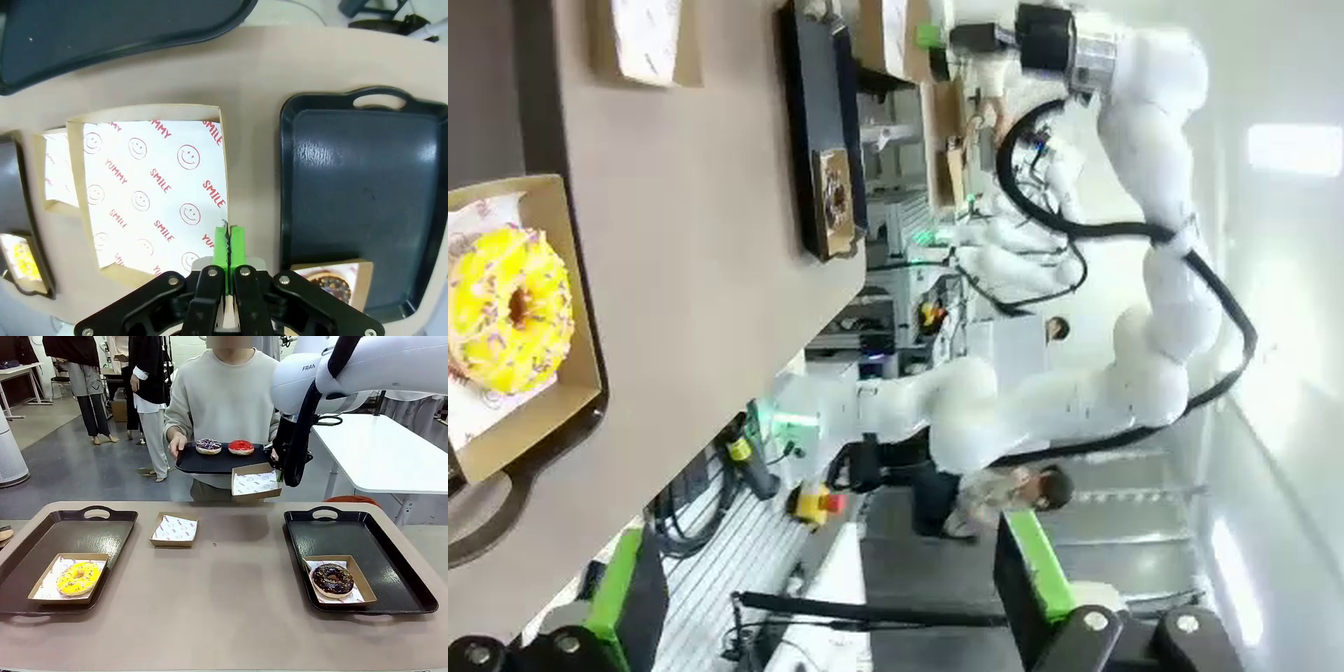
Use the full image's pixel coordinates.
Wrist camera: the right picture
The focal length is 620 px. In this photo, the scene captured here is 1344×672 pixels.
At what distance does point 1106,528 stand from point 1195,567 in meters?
0.69

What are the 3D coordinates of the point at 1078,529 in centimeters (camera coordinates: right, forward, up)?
(126.0, 403.9, -132.1)

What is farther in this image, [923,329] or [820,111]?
[923,329]

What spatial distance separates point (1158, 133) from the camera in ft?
2.06

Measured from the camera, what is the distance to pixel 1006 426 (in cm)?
97.6

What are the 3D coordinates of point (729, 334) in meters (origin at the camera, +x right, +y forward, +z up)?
(-0.178, 0.654, 0.001)

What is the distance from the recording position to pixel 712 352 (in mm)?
612

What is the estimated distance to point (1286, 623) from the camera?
223.8cm

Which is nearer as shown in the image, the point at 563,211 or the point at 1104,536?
the point at 563,211

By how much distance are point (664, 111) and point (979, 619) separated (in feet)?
2.23

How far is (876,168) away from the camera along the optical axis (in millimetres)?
2923

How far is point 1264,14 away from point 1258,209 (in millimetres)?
982

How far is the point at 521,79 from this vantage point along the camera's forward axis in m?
0.32

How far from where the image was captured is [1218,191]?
3.29 metres

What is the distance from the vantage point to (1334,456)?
2043 mm

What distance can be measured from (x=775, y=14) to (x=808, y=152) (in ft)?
0.68
